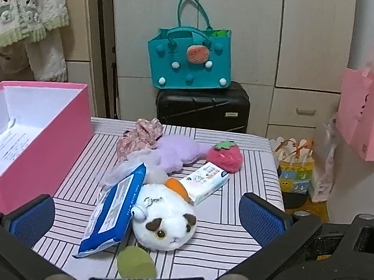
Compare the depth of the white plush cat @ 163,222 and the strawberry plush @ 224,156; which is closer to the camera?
Pretty sure it's the white plush cat.
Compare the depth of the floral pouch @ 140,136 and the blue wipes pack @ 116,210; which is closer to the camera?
Pretty sure it's the blue wipes pack.
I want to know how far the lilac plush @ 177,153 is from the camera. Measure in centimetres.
Close to 47.8 cm.
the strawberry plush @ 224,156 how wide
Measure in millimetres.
roughly 59 mm
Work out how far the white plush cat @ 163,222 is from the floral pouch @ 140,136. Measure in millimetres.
It's about 207 mm.
